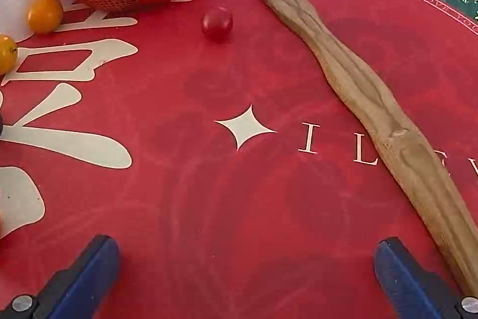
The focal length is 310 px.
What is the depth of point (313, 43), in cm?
18.1
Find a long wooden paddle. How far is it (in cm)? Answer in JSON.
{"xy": [406, 152], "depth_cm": 13.0}
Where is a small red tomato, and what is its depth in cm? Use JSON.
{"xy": [216, 25], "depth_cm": 18.1}
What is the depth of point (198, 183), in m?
0.131
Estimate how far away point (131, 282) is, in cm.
10.4
